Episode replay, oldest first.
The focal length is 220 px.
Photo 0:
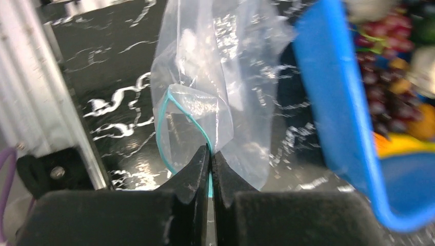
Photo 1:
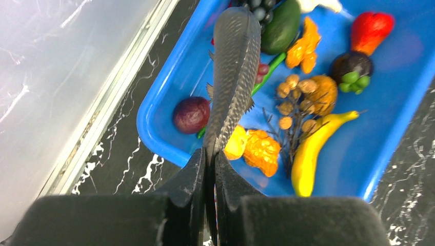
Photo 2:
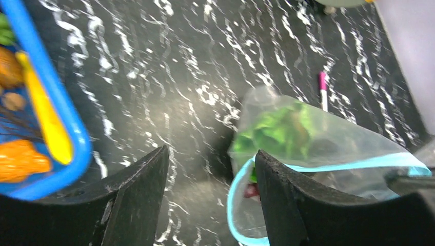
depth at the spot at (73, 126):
25.1 cm.
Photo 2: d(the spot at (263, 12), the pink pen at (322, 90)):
21.7 cm.
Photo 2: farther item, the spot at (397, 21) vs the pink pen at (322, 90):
The spot at (397, 21).
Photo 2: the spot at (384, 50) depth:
57.5 cm.
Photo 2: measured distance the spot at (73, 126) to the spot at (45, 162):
13.3 cm.
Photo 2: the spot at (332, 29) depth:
53.1 cm.
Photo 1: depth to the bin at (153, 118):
26.0 cm.
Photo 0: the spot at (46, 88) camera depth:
28.7 cm.
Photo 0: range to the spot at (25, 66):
28.1 cm.
